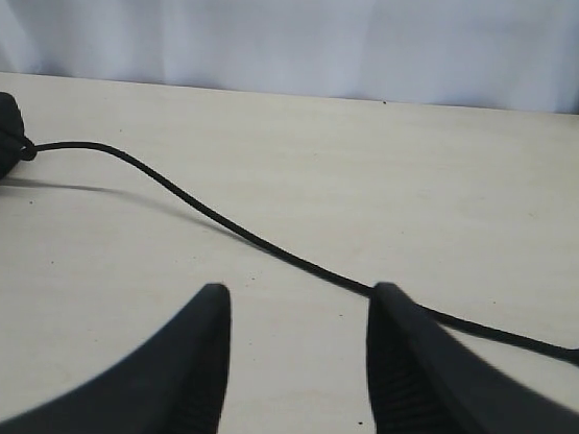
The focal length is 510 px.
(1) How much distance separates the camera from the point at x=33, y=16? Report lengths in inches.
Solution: 25.7 inches
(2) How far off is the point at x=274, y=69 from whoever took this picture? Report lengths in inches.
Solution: 27.0 inches
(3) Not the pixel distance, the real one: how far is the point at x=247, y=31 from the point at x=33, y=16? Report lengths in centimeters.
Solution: 27.3 centimeters
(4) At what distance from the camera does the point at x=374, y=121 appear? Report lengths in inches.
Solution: 25.9 inches
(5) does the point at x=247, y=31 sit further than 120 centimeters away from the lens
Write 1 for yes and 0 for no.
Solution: 0
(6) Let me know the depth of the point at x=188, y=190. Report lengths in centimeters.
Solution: 49.8 centimeters
